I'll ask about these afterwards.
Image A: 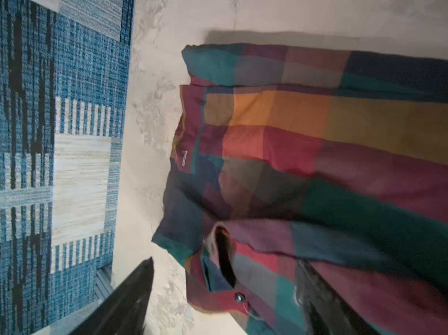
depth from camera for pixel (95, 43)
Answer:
approx. 40.2 centimeters
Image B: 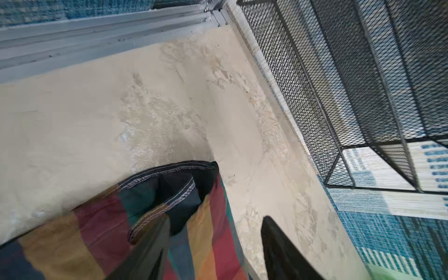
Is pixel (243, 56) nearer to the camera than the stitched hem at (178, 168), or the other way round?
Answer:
the stitched hem at (178, 168)
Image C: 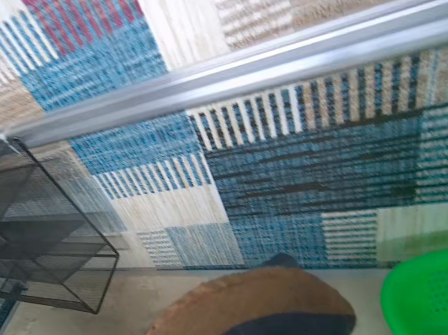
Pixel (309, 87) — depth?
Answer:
approx. 39.2 centimeters
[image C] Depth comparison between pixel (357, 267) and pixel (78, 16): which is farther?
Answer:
pixel (357, 267)
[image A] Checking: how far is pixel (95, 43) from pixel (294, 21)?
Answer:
approx. 42.2 centimeters
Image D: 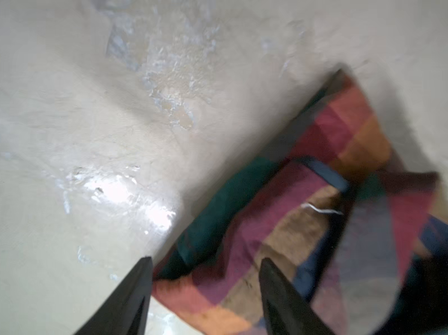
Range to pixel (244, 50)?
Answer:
approx. 12.7 centimeters
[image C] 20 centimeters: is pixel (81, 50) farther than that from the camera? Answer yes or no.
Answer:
yes
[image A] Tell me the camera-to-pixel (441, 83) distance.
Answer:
approx. 12.1 centimeters
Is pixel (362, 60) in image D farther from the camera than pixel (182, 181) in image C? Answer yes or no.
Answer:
no
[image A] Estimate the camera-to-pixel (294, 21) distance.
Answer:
approx. 18.9 centimeters
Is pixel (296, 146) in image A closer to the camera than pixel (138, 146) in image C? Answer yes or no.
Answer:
yes
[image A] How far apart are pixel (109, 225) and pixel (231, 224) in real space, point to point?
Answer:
approx. 51.8 centimeters
